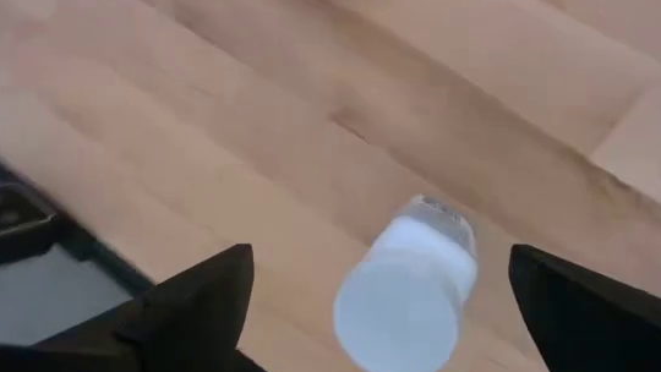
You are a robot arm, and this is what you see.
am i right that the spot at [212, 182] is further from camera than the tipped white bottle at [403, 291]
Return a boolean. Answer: true
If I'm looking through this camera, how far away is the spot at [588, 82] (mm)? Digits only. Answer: 163
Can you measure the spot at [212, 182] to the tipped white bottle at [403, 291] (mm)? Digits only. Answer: 150
